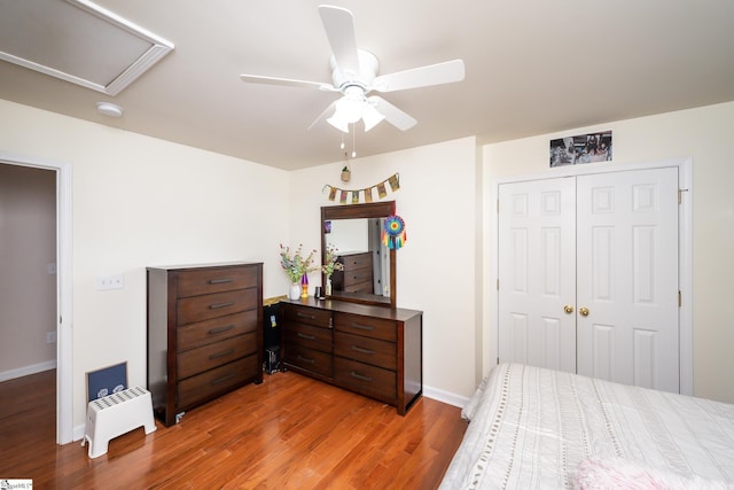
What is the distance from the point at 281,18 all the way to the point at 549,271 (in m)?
2.63

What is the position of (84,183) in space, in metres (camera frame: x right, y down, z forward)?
(-2.19, -0.48, 2.21)

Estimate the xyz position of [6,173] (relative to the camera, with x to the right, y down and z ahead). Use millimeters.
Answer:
(-3811, -751, 3006)

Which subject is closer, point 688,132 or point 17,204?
point 688,132

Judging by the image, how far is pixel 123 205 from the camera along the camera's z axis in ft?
7.90

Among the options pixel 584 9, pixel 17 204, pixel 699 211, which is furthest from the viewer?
pixel 17 204

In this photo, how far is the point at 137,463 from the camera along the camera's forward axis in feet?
6.19

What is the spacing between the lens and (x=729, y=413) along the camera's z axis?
4.43 feet

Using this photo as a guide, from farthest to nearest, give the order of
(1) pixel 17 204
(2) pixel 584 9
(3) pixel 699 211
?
1. (1) pixel 17 204
2. (3) pixel 699 211
3. (2) pixel 584 9

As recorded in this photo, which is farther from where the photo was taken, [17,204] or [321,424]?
[17,204]

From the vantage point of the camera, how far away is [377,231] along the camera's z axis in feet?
10.0

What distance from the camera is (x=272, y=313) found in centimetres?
327

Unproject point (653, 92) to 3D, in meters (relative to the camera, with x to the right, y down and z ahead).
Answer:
(1.80, -0.96, 1.79)

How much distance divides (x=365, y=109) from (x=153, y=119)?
1.84 meters

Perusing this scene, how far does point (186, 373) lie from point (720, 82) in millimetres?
4191

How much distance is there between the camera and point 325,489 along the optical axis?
5.56 feet

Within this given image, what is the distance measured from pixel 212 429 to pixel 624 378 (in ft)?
10.7

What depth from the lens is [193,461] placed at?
190cm

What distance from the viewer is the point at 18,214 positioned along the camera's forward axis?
310 centimetres

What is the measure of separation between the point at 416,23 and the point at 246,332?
281 centimetres

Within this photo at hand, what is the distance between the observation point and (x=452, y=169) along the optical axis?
8.66 ft

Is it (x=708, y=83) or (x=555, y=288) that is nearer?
(x=708, y=83)

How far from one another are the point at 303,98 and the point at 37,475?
2.87 metres
